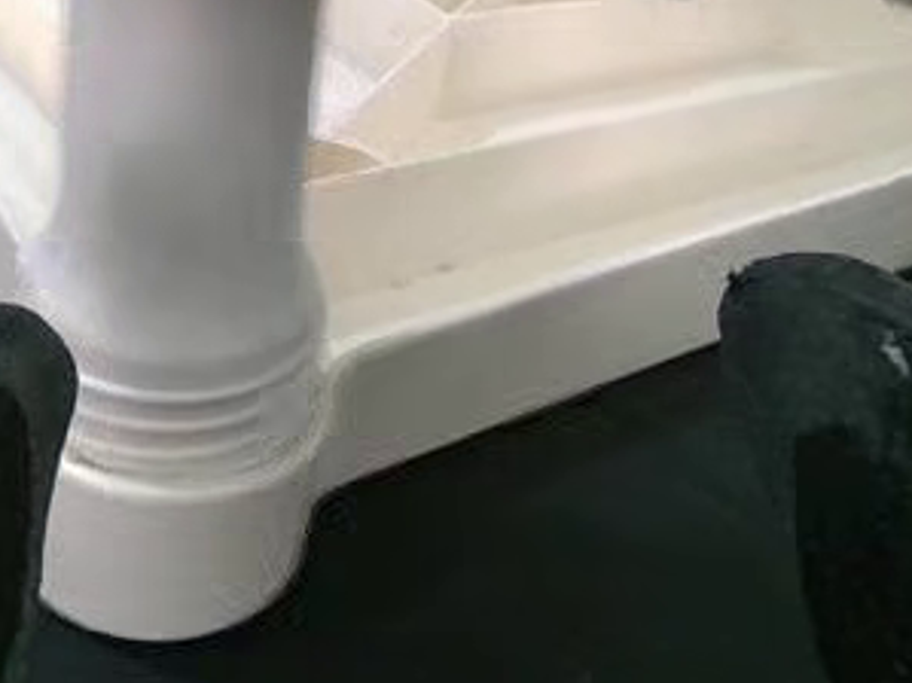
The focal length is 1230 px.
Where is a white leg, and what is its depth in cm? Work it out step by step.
Position in the image: (169, 269)
Edges: (53, 224), (300, 224)
Size in pixels = 300 − 53 = 247 px
Real size ≈ 3.8 cm
Distance from the camera = focal length × real size ÷ size in pixels = 1230 × 3.8 ÷ 247 = 18.9 cm
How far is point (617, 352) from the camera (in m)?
0.276
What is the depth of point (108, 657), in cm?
20.8
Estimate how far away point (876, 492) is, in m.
0.074
